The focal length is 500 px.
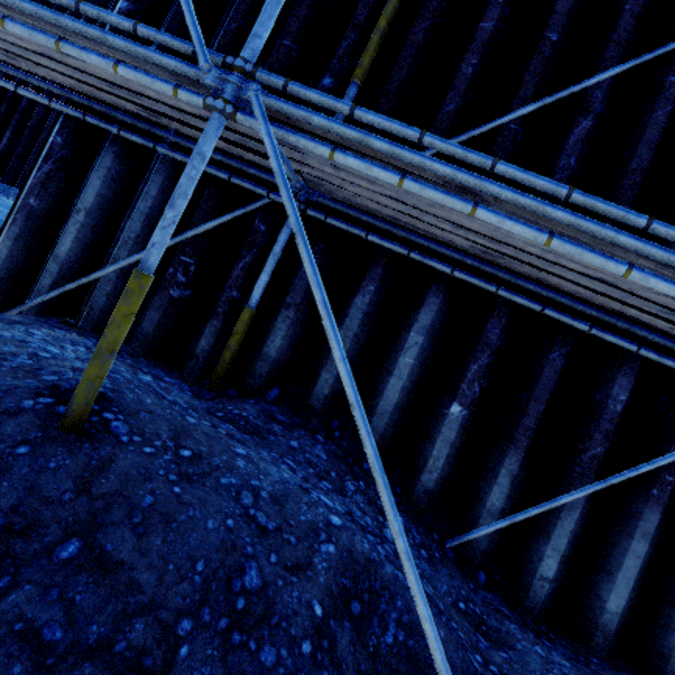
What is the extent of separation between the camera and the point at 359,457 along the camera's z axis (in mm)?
3738

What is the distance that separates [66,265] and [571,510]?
4422 mm

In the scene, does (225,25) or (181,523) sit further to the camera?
(225,25)

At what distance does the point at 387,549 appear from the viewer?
9.57ft

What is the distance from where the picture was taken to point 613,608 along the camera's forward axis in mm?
3457

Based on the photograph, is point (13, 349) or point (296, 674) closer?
point (296, 674)

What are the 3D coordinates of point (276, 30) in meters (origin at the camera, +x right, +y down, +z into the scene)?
(-0.52, -2.68, 4.22)

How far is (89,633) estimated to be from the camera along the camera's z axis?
1.84 metres

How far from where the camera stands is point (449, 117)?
3.82m

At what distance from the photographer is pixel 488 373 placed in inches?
146

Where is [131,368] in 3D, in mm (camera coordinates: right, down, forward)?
(-1436, 207, 3643)

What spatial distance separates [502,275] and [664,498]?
1923 millimetres

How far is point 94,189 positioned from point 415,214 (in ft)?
9.26

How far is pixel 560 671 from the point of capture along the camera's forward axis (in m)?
3.04

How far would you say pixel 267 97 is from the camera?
2.33m

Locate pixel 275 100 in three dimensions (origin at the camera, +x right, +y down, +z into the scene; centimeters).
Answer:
(-29, -113, 232)

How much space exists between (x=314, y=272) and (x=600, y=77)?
9.92 ft

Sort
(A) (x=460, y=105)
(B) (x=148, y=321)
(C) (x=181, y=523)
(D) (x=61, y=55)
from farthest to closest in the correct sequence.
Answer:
(B) (x=148, y=321)
(A) (x=460, y=105)
(D) (x=61, y=55)
(C) (x=181, y=523)

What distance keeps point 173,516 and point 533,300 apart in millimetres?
2905

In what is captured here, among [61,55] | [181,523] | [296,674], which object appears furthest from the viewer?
[61,55]

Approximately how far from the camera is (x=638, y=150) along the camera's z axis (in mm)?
3563

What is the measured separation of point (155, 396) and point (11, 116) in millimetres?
14958

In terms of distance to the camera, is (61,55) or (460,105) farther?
(460,105)
